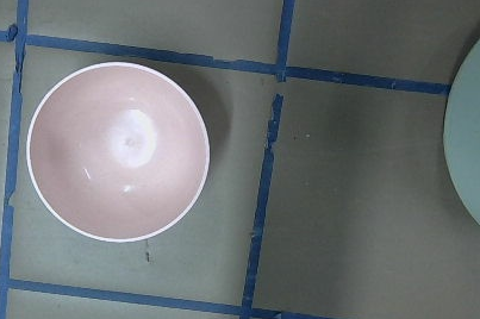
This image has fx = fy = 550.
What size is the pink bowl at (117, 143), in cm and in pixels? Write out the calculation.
Real size ≈ 14.6 cm
Opposite edges: (27, 152), (209, 152)
Apparent size = 209 − 27 = 182 px
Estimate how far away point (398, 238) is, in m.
0.524
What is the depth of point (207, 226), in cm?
52.4
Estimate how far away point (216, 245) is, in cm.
52.7
